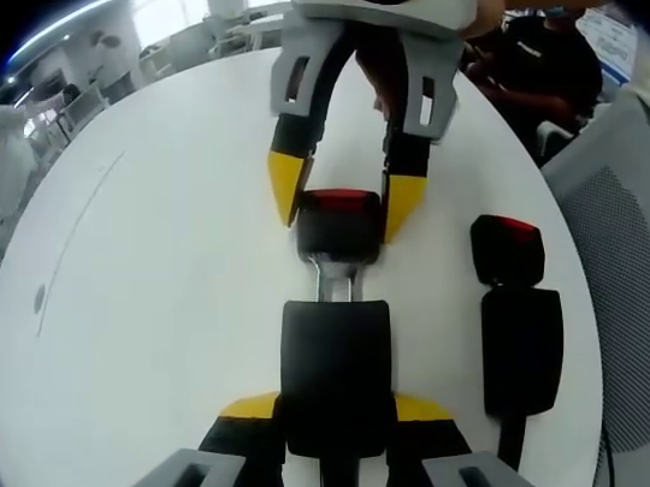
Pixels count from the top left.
What's the camera's distance to the point at (x=389, y=215)? -> 14.5 cm.
Tell me the distance between the point at (x=490, y=116) and the point at (x=389, y=215). -> 29.7 cm.
The point at (x=490, y=116) — depth? -> 27.9 cm.
Where along the depth axis is the point at (x=418, y=238), counting from the camera? -> 16.7 cm.
Please compare the point at (x=306, y=384) and the point at (x=464, y=136) and say which is nearer to the camera. -> The point at (x=306, y=384).
